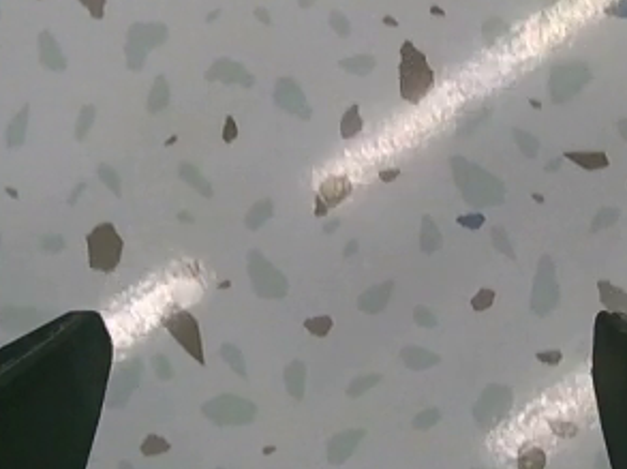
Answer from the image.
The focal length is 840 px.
Q: Camera distance of pixel (493, 163)?
A: Pixel (493, 163) sits about 33.2 centimetres away.
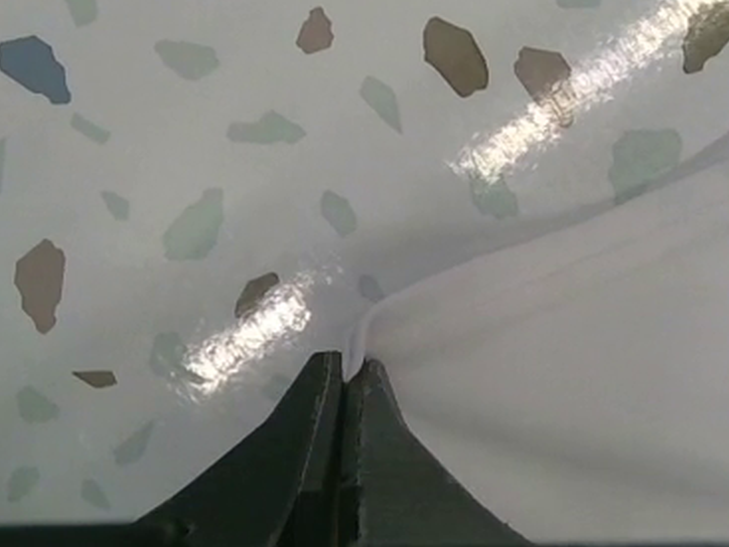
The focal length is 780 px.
Q: Camera distance of pixel (82, 235)?
A: Pixel (82, 235) sits about 19.3 centimetres away.
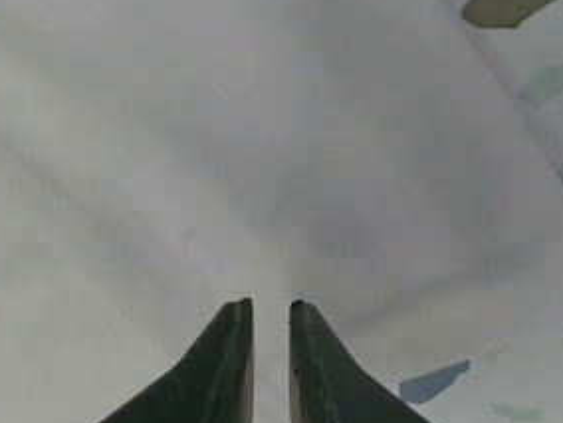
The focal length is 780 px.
Q: Camera distance of pixel (58, 48)?
A: Pixel (58, 48) sits about 14.6 centimetres away.
